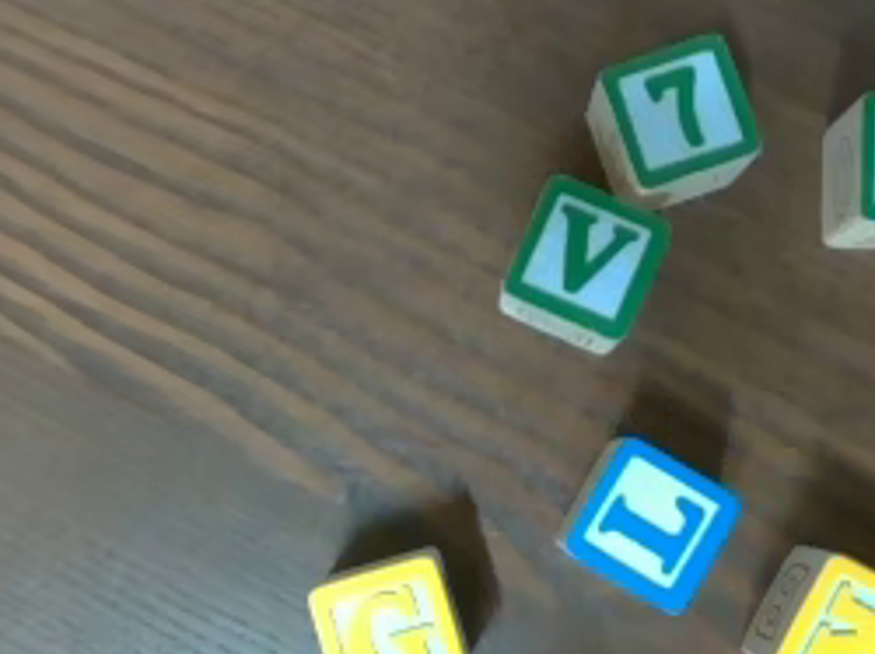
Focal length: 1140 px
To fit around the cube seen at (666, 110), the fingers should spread 0.035 m.
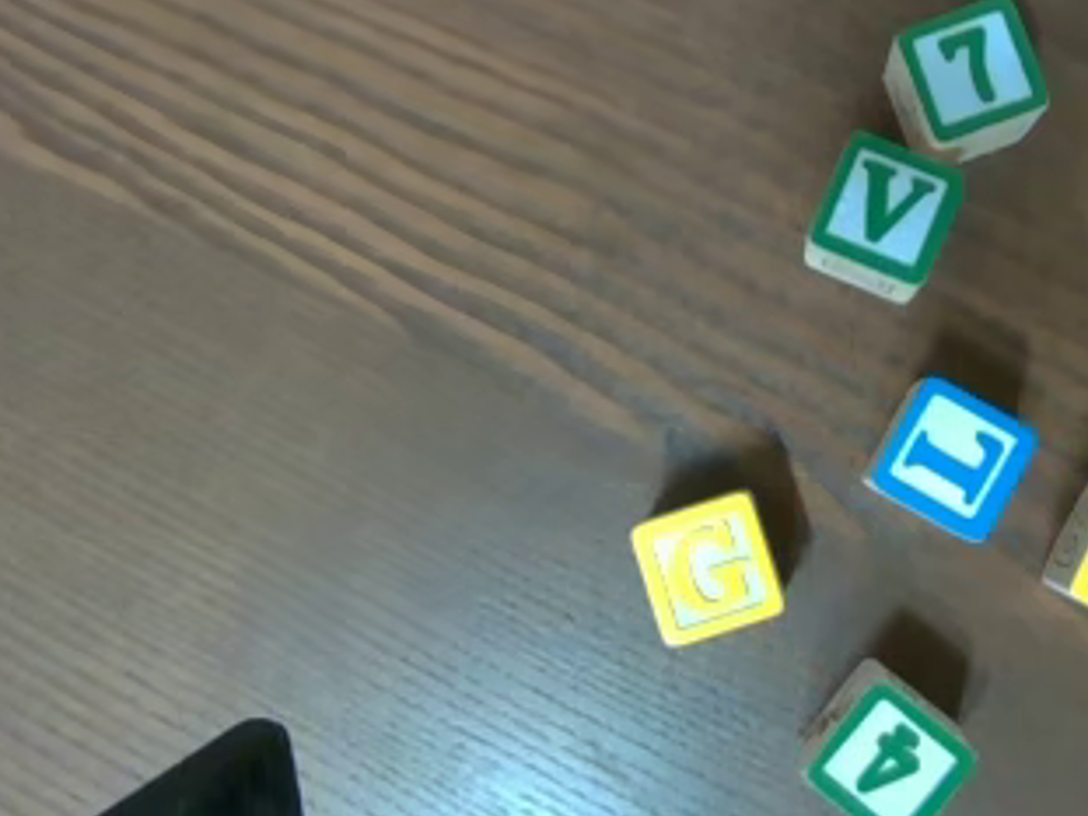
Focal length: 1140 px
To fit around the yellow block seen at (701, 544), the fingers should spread 0.029 m.
